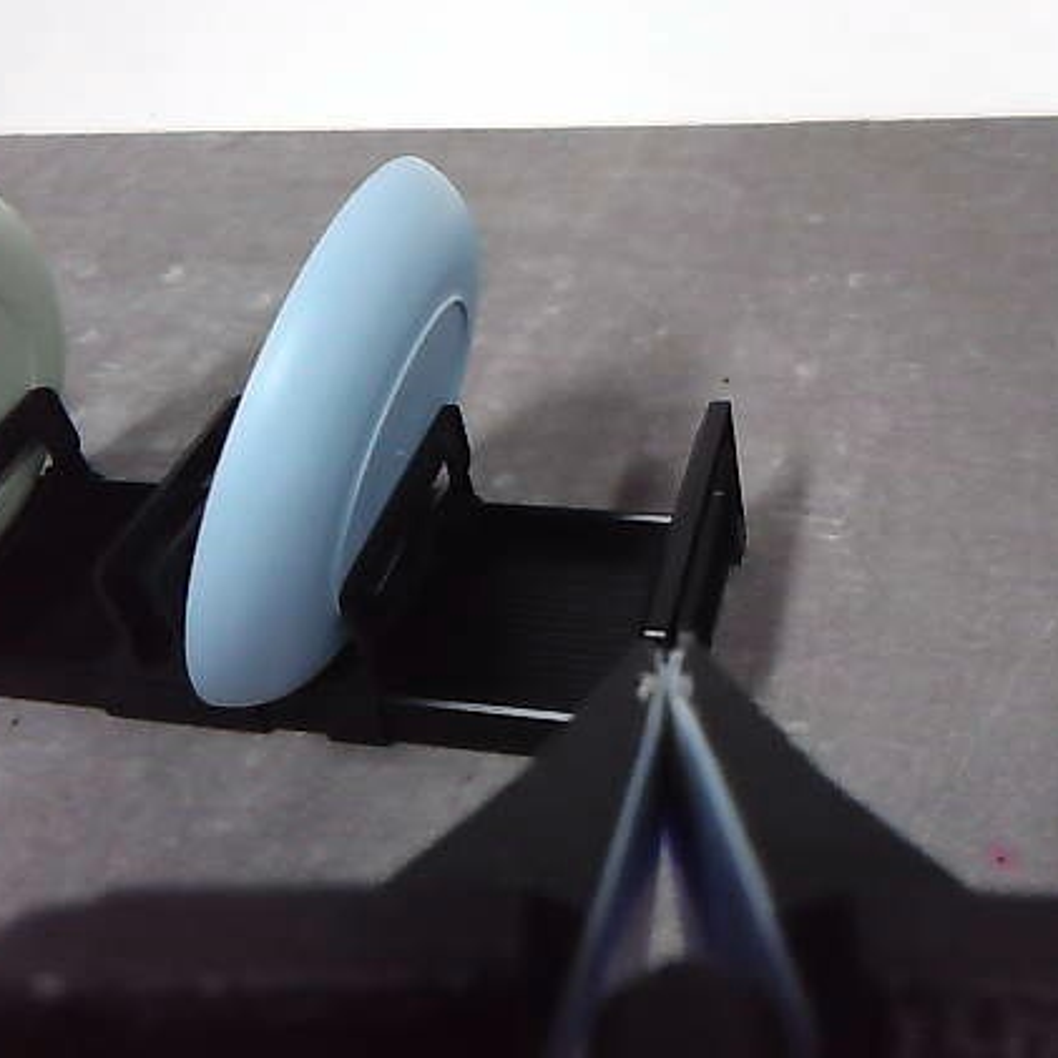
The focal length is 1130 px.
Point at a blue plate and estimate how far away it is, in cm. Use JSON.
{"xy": [365, 353], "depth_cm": 32.3}
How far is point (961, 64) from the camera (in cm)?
73.9
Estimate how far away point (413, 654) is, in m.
0.44
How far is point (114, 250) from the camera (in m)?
0.75
